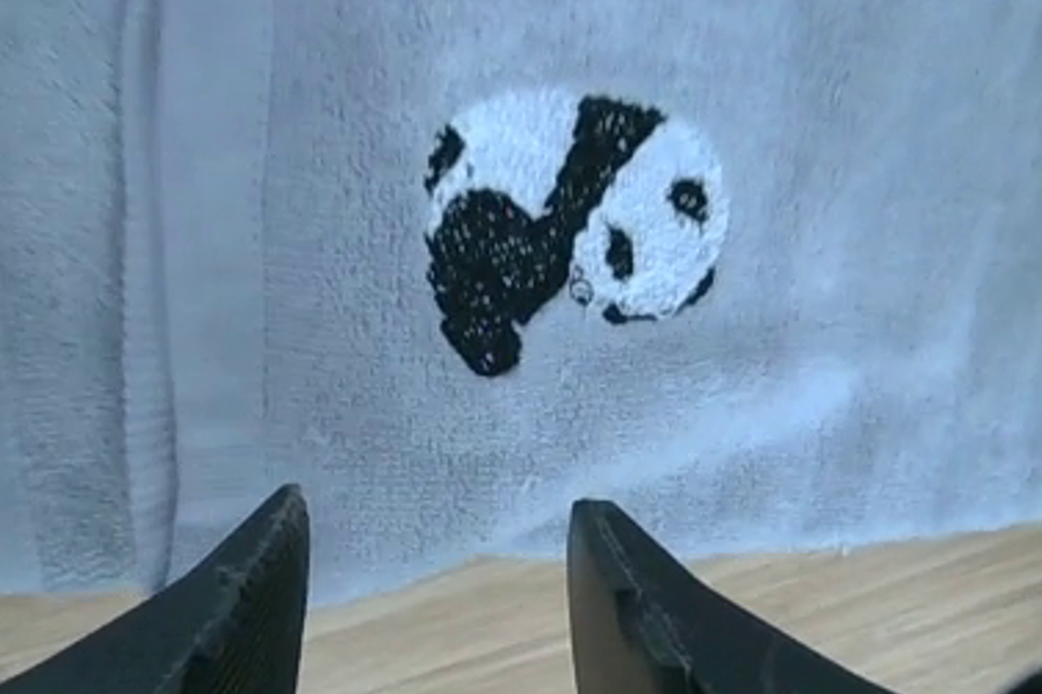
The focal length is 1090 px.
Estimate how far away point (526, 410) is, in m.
0.200
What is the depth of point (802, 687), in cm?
8.1
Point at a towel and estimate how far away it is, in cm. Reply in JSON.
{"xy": [501, 170], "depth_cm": 18.4}
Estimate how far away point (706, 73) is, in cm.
19.1
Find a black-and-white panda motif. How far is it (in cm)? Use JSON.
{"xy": [587, 197], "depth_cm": 19.1}
